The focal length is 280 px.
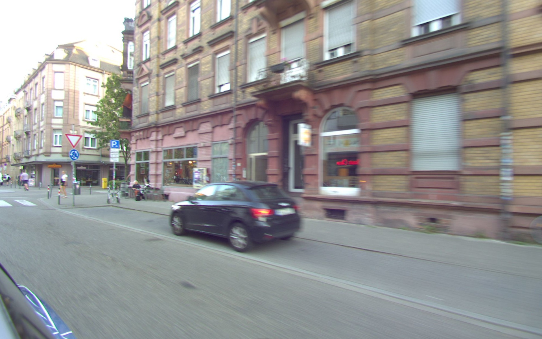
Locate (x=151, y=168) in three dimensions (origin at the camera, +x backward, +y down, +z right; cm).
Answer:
(-1741, -2, -713)

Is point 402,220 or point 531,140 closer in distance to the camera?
point 531,140

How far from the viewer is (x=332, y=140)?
1038cm

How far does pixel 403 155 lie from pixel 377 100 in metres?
1.84

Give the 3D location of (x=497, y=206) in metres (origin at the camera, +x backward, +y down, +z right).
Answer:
(-6.66, 0.88, 5.46)

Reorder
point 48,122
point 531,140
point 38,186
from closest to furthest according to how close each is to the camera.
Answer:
point 531,140 → point 48,122 → point 38,186

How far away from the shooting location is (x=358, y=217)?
870 centimetres

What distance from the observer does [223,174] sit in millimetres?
13293

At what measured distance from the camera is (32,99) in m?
40.8

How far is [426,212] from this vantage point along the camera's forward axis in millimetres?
7604

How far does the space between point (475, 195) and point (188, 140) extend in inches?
499

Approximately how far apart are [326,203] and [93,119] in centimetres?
3875

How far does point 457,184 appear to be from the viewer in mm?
7385

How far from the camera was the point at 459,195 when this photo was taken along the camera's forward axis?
7276 mm

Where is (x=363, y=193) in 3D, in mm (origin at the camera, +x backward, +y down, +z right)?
(-8726, 748, 2999)

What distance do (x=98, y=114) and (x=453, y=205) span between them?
120 ft

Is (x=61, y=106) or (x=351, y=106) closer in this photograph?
(x=351, y=106)

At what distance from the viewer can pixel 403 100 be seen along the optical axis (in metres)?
8.16

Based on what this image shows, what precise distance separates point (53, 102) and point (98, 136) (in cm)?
943

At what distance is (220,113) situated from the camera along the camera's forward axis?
13375mm

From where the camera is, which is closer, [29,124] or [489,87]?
[489,87]

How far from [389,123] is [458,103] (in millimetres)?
1765

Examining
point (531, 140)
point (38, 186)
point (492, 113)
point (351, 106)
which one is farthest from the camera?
point (38, 186)
